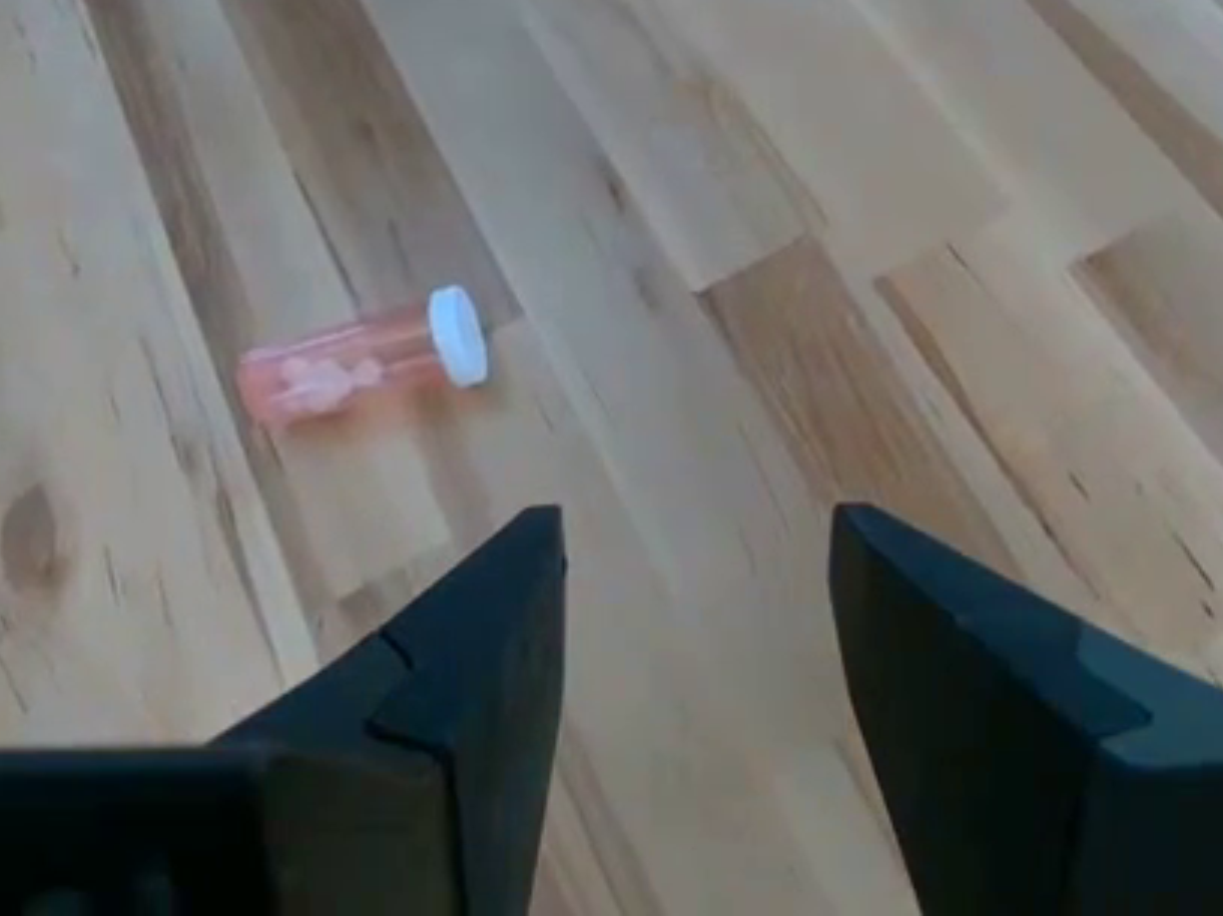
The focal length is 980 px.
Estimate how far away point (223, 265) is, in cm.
29.8
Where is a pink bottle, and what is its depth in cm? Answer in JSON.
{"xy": [404, 349], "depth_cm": 27.9}
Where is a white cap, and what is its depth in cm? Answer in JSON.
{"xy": [452, 304], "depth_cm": 26.0}
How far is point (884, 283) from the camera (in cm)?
27.0
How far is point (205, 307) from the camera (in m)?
0.29
